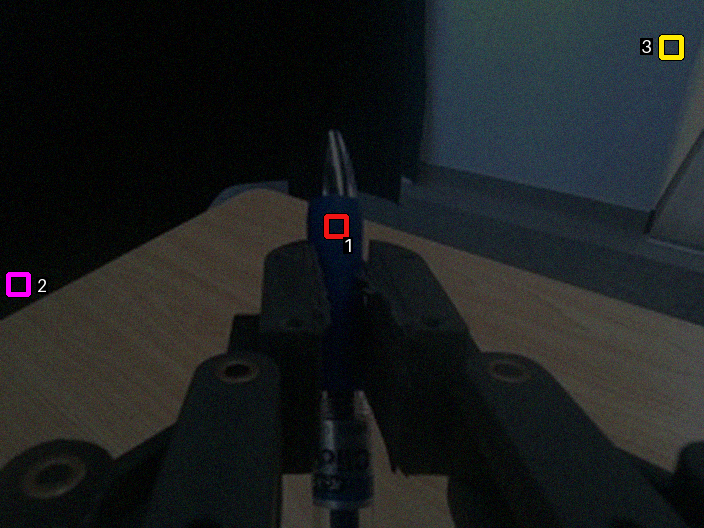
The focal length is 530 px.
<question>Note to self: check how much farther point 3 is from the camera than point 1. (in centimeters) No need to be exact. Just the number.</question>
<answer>132</answer>
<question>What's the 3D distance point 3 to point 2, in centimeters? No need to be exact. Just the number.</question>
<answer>165</answer>
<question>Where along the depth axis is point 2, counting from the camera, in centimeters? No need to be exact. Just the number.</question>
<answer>103</answer>
